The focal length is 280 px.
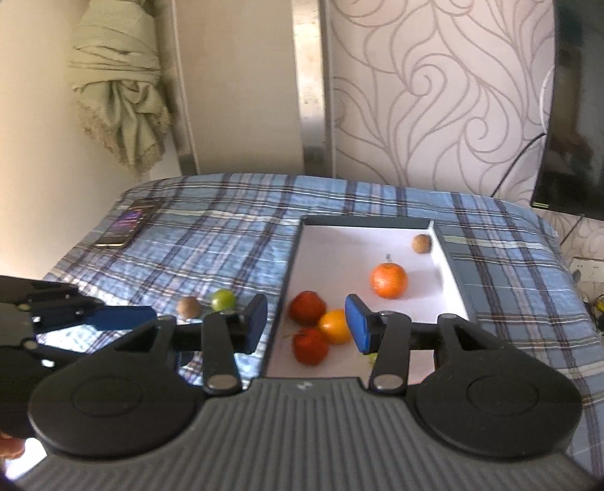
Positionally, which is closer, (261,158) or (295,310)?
(295,310)

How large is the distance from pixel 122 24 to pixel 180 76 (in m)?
0.20

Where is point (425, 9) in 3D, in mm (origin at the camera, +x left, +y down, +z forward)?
(-233, -443, 356)

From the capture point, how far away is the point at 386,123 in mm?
528

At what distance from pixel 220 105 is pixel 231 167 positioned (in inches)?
5.94

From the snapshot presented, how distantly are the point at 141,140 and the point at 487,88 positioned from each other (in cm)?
76.0

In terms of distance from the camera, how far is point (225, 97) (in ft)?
1.76

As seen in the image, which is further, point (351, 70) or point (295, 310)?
point (351, 70)

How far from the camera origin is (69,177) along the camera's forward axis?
0.47 meters

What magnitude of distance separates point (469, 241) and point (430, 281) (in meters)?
0.12

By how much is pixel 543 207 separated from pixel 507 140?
0.17 metres

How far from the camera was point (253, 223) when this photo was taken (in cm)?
42.5

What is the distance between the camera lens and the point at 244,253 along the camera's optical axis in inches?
14.45

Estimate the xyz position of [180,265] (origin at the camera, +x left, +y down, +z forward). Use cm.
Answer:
(16.3, 2.8, 35.5)

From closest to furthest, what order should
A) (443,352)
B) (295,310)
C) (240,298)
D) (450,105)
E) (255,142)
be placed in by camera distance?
(443,352), (295,310), (240,298), (450,105), (255,142)

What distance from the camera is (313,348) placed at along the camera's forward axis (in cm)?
21.5

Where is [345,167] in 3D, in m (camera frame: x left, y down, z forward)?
(-0.098, -0.175, 0.615)

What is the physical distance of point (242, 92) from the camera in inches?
20.48

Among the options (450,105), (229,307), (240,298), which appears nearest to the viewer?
(229,307)

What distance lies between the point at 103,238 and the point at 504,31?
2.816ft

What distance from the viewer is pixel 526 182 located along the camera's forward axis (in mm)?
486

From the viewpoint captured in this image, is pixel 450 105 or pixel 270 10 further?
pixel 450 105

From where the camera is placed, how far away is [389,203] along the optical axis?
43.7 centimetres
